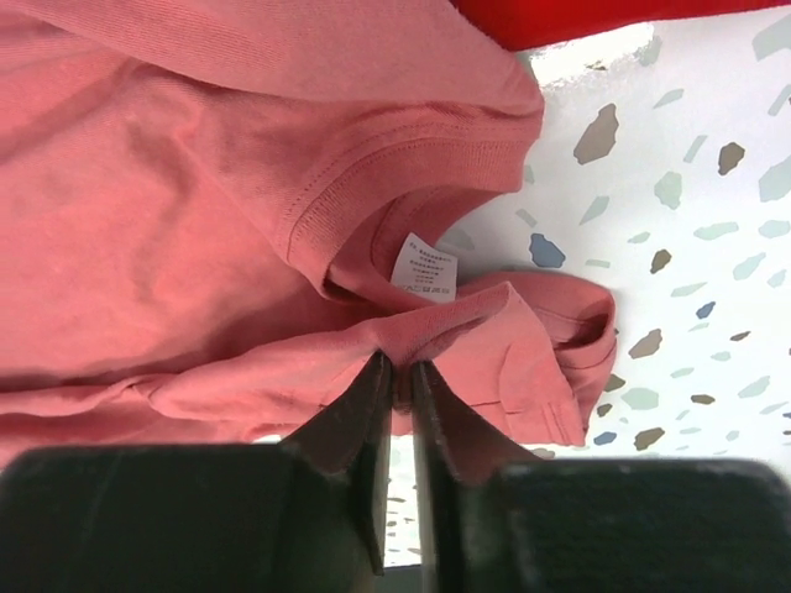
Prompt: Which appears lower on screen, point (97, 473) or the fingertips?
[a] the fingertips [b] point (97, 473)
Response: [b]

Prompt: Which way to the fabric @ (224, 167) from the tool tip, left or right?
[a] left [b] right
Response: [a]

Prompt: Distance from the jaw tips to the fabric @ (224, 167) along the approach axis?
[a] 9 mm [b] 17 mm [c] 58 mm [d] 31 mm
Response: [c]

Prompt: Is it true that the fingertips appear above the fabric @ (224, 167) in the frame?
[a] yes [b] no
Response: [b]

